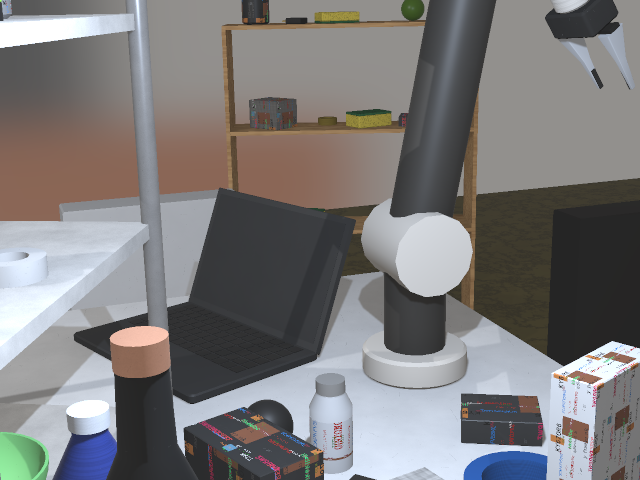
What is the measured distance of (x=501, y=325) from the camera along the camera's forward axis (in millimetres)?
3587

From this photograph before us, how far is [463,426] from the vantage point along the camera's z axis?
99.2 cm

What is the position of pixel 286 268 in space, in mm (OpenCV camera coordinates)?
(-47, 40, 1298)

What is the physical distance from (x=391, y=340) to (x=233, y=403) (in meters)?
0.21

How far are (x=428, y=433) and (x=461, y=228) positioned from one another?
0.25 m

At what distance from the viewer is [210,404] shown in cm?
110.5

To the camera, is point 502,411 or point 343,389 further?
point 502,411

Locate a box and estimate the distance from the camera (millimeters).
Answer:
(501, 420), 987 millimeters

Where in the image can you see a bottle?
(332, 423)

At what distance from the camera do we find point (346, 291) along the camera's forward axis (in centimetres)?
151.2

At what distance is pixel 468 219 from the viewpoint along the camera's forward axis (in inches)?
107.53

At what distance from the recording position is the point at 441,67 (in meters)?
1.07

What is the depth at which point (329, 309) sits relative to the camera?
1.23 metres

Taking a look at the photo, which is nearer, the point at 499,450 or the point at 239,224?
the point at 499,450

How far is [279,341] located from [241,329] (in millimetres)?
75

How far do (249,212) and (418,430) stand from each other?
1.582 feet

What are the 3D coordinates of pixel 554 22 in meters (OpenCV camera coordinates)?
(0.292, -0.271, 1.155)

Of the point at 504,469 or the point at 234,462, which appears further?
the point at 504,469

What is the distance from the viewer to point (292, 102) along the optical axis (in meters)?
2.65
